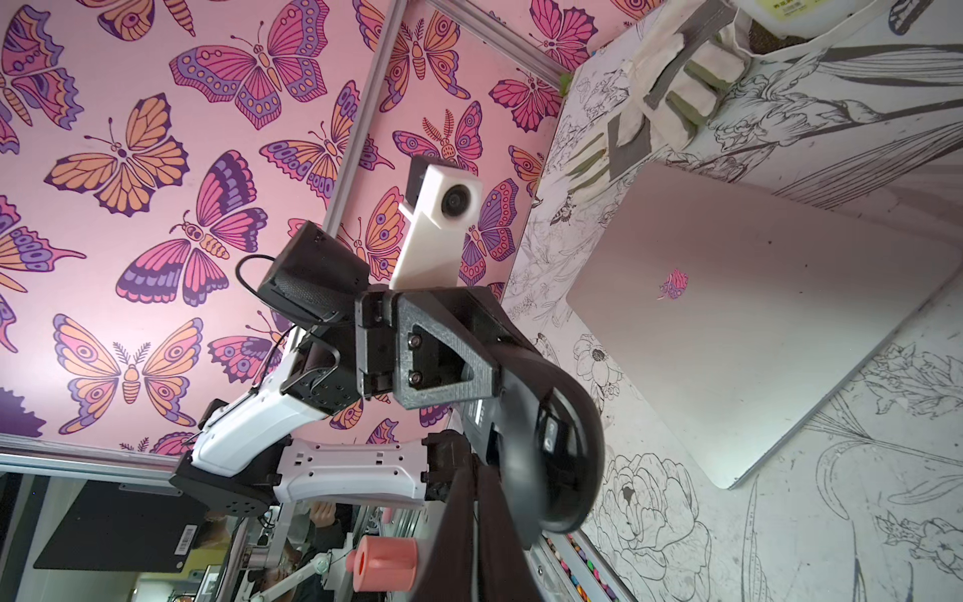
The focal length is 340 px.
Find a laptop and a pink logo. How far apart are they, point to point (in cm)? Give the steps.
Laptop: pixel (740, 295), depth: about 31.3 cm
Pink logo: pixel (673, 287), depth: about 37.8 cm
Difference across the image: about 2.5 cm
Depth difference = 37.8 - 31.3 = 6.5 cm
Straight-line distance = sqrt(difference across the image^2 + depth difference^2) = sqrt(2.5^2 + 6.5^2) = 7.0 cm
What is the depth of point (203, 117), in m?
0.627
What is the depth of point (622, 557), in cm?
34.9
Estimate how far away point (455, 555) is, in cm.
6.5
